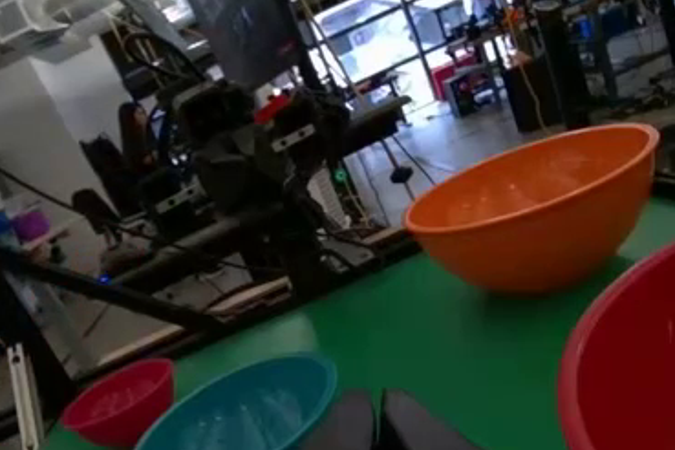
### Is the orange bowl's width bigger than 3 inches? True or false?
True.

### What distance separates the orange bowl from the camera? Reply in plain English.
The orange bowl lies at roughly 17.0 inches from the camera.

